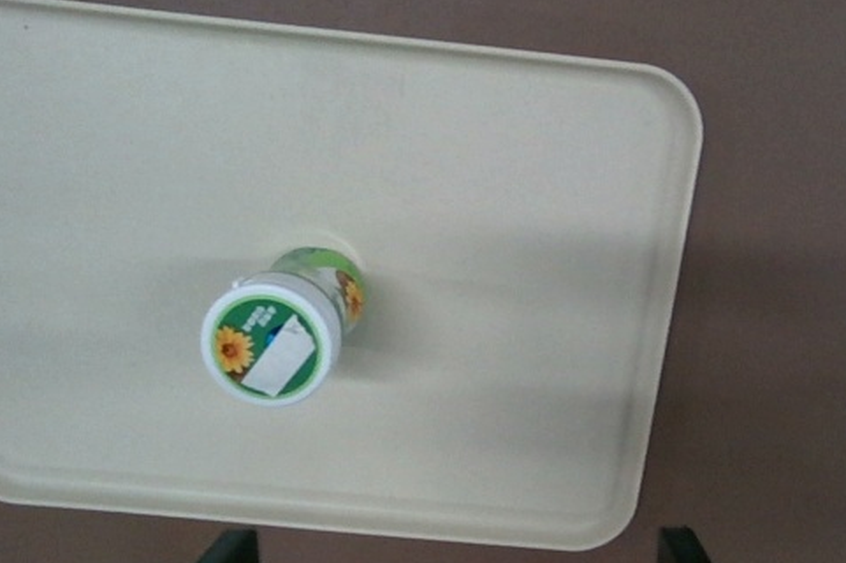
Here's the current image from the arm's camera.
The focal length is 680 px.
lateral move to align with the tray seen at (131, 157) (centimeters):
left: 18
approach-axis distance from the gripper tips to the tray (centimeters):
19
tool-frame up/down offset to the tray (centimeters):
up: 10
